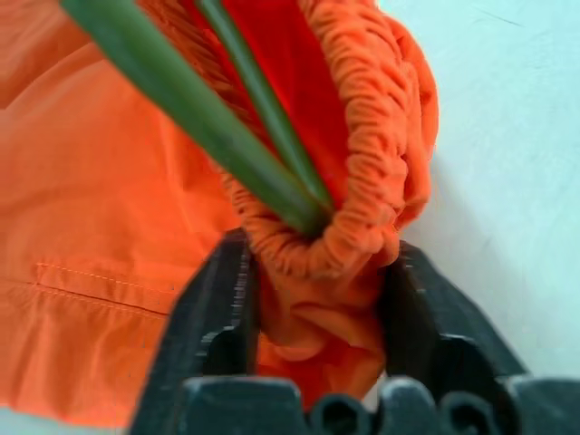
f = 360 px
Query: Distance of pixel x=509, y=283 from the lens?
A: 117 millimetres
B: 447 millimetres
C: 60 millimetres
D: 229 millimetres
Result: A
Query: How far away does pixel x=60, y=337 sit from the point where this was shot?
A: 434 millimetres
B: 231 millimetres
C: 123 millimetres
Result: C
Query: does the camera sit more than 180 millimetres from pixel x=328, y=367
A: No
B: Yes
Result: A
